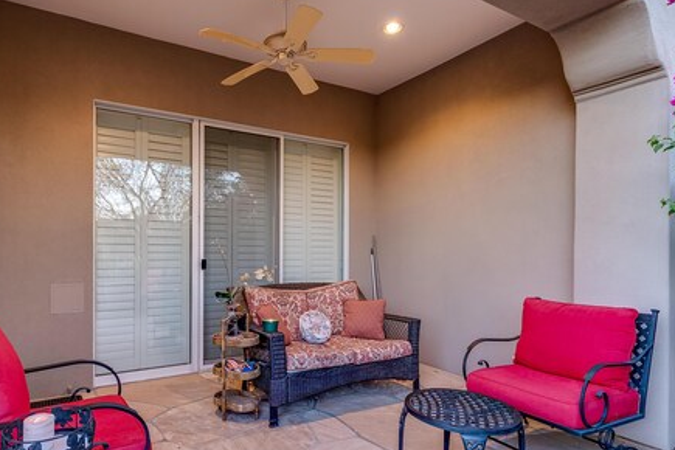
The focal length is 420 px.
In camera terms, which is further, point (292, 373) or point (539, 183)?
point (539, 183)

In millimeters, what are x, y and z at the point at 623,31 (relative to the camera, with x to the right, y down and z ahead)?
(1659, -1123, 2842)

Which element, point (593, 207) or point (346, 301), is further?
point (346, 301)

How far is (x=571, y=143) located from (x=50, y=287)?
4251 millimetres

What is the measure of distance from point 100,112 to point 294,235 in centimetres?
223

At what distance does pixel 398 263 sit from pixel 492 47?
2237 mm

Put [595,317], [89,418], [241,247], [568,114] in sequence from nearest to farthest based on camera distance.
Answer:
[89,418] < [595,317] < [568,114] < [241,247]

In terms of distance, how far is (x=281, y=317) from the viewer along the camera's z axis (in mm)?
3408

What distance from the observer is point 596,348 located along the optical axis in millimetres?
2540

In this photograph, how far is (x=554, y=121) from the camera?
141 inches

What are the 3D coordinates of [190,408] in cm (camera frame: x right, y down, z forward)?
(-113, 141, 294)

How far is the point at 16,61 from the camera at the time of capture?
3.14m

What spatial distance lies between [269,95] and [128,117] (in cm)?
146

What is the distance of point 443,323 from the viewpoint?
168 inches

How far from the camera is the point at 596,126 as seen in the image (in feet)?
10.2

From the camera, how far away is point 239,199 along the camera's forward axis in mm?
4279

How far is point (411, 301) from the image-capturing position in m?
4.60

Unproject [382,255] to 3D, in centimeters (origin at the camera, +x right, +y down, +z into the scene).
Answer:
(50, 38, 501)

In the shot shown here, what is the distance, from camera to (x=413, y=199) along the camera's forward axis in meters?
4.71

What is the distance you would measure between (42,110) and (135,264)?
1.47 m

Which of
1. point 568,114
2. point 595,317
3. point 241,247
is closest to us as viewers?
point 595,317

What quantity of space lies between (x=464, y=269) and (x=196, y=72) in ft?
10.5

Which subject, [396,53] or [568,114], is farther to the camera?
[396,53]
